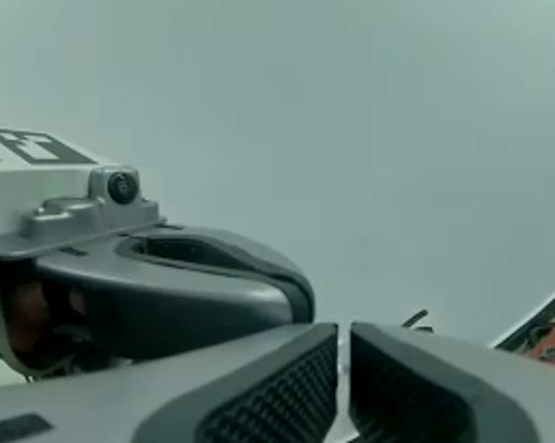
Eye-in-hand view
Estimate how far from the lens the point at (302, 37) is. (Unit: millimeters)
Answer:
Roughly 654 mm from the viewpoint.
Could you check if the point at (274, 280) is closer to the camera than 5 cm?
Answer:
no
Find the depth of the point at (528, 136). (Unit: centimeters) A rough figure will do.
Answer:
It's roughly 81 cm from the lens.
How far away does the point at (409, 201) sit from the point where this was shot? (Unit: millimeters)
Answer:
782 mm or so.
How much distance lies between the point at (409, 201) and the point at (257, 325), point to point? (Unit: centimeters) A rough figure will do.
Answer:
Around 77 cm, point to point.
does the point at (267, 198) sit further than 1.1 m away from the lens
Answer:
no
